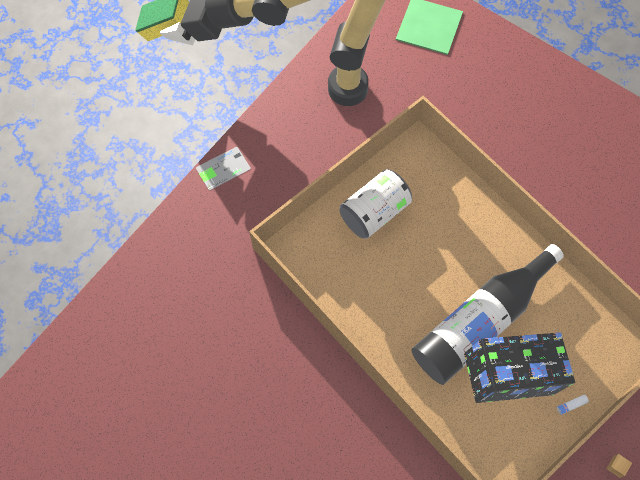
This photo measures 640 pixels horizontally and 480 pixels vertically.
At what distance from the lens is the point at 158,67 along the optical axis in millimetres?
2618

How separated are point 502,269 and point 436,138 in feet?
0.907

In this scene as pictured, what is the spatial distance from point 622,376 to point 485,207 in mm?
365

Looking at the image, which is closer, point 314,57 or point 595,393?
point 595,393

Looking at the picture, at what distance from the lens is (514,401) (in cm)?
137.4

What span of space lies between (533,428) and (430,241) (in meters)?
0.356

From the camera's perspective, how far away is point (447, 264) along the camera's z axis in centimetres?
146.7

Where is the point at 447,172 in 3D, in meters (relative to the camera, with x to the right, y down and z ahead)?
(0.230, -0.122, 1.536)

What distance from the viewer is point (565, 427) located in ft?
4.453

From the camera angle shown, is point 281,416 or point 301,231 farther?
point 301,231

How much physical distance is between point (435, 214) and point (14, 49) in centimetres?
171.6

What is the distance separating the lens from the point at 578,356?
4.600 feet

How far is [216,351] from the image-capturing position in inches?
55.64

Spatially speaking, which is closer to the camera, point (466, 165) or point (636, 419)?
point (636, 419)

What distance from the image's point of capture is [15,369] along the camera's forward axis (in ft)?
4.606

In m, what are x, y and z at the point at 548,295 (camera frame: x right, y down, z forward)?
(0.388, 0.094, 1.444)

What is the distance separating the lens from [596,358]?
140.1cm

